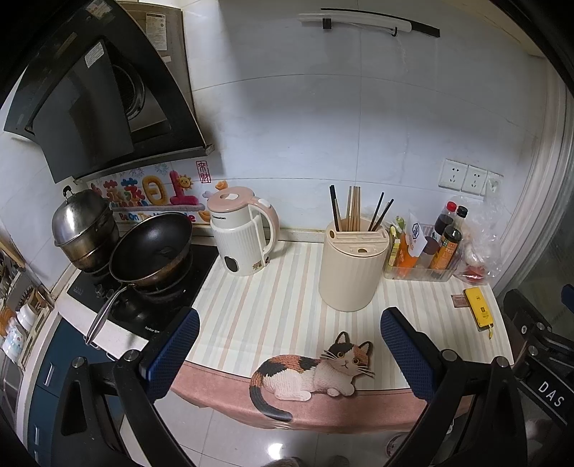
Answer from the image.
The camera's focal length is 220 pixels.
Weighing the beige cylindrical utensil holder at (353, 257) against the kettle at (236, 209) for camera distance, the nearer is the beige cylindrical utensil holder.
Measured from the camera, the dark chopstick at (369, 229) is 0.469 metres away.
